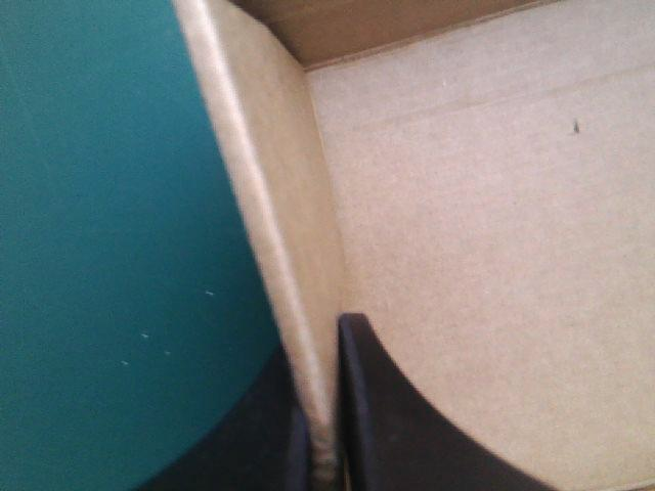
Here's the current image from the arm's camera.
The camera is separated from the point at (208, 376) by 19 centimetres.
The point at (640, 38) has a depth from the camera of 15 centimetres.
Judging by eye, the point at (566, 165) is 15 centimetres from the camera.
Comparing how far the point at (637, 304) and the point at (51, 256) are from the camera, the farther is the point at (51, 256).
